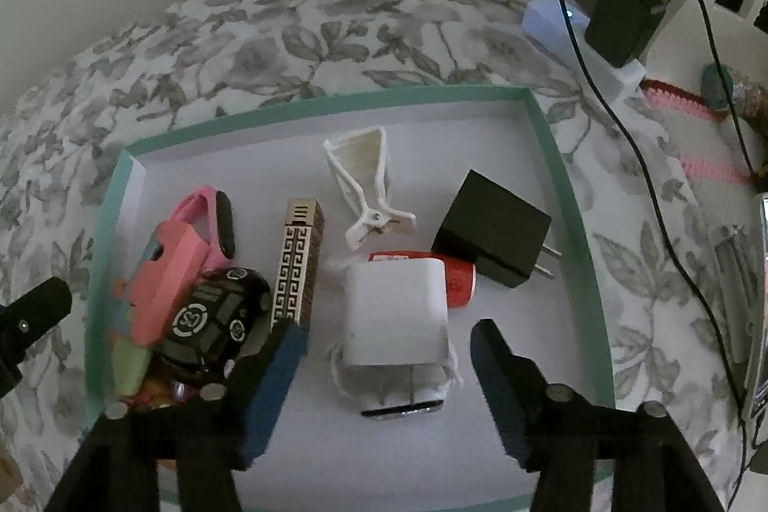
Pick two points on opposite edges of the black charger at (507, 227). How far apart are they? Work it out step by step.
True size ≈ 4.3 cm
Edge pixels: (484, 275), (522, 199)
Size in pixels = √((522 - 484)² + (275 - 199)²) = 85 px
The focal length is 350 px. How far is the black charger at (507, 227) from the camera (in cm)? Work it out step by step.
Depth = focal length · true size / size in pixels = 350 · 4.3 / 85 = 17.7 cm
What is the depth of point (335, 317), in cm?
17.8
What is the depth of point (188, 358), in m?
0.125
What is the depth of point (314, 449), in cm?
15.3
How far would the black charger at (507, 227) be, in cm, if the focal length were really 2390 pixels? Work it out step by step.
Depth = focal length · true size / size in pixels = 2390 · 4.3 / 85 = 120.9 cm
